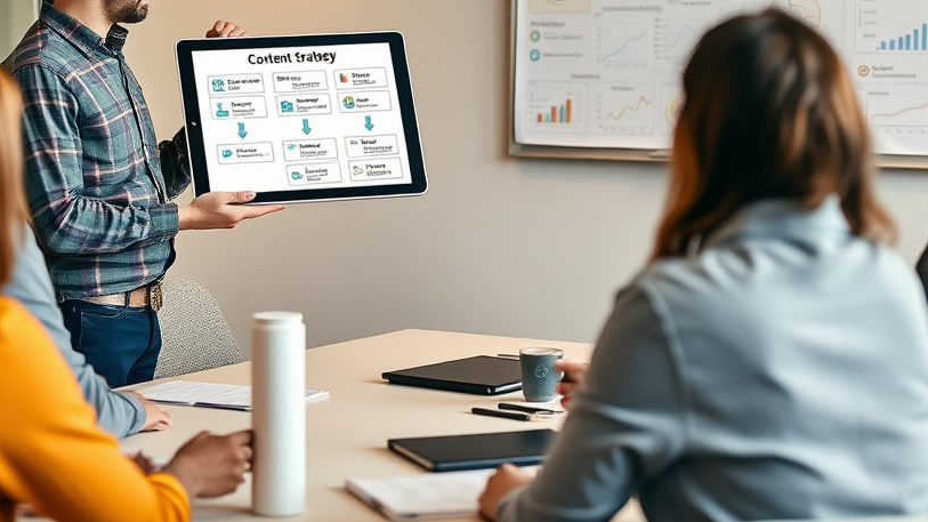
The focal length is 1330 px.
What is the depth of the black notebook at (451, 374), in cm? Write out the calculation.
Edge pixels: (382, 374), (521, 375)
Physical size ≈ 26.9 cm
Size in pixels = √((521 - 382)² + (375 - 374)²) = 139 px
Distance from the camera = focal length × physical size / size in pixels = 1330 × 26.9 / 139 = 257.4 cm
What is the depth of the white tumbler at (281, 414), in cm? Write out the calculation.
Edge pixels: (280, 311), (278, 516)
Physical size ≈ 26.3 cm
Size in pixels = √((280 - 278)² + (516 - 311)²) = 205 px
Distance from the camera = focal length × physical size / size in pixels = 1330 × 26.3 / 205 = 170.6 cm
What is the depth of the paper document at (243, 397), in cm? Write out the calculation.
Edge pixels: (145, 387), (321, 400)
Physical size ≈ 32.3 cm
Size in pixels = √((321 - 145)² + (400 - 387)²) = 176 px
Distance from the camera = focal length × physical size / size in pixels = 1330 × 32.3 / 176 = 244.1 cm
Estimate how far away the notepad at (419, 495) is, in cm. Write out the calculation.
Edge pixels: (344, 483), (491, 474)
Physical size ≈ 19.7 cm
Size in pixels = √((491 - 344)² + (483 - 474)²) = 147 px
Distance from the camera = focal length × physical size / size in pixels = 1330 × 19.7 / 147 = 178.2 cm
